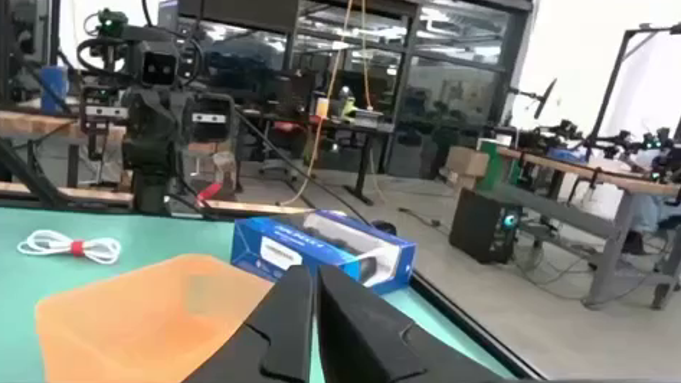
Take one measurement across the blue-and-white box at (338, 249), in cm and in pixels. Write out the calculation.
Real span ≈ 24.0 cm
Edge pixels: (233, 237), (412, 259)
Span in pixels = √((412 − 233)² + (259 − 237)²) = 180 px
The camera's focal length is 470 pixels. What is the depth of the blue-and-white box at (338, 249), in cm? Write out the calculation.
Depth = focal length × real span ÷ span in pixels = 470 × 24.0 ÷ 180 = 62.7 cm
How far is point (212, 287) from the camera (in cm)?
48.5
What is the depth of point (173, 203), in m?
0.779
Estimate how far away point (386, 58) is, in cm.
457.5
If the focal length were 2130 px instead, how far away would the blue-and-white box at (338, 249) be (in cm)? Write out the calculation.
Depth = focal length × real span ÷ span in pixels = 2130 × 24.0 ÷ 180 = 284.0 cm
